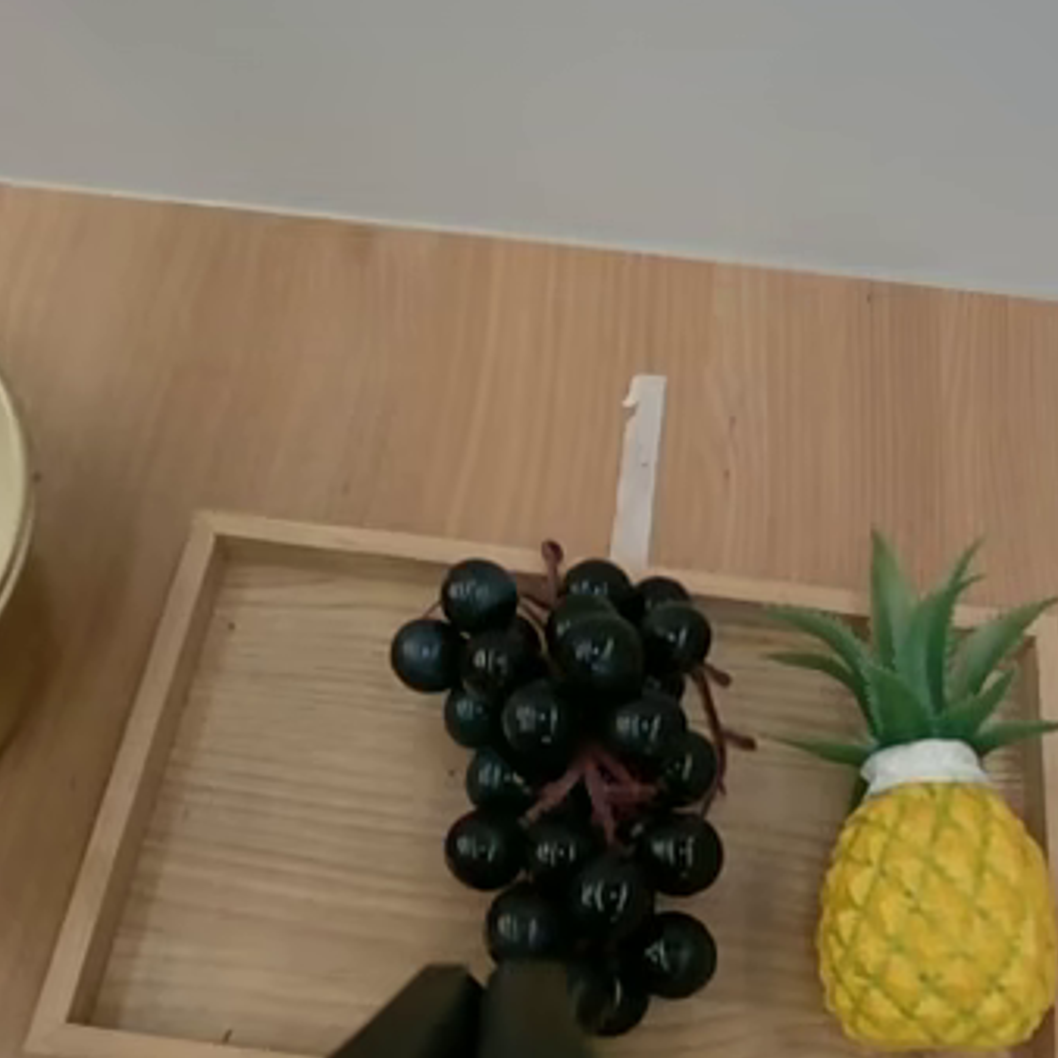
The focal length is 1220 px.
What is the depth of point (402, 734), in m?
0.353
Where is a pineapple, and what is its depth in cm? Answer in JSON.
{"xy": [940, 956], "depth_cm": 27.5}
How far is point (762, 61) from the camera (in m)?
0.377
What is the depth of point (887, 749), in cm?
30.9
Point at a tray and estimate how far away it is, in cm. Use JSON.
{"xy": [264, 887], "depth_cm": 33.1}
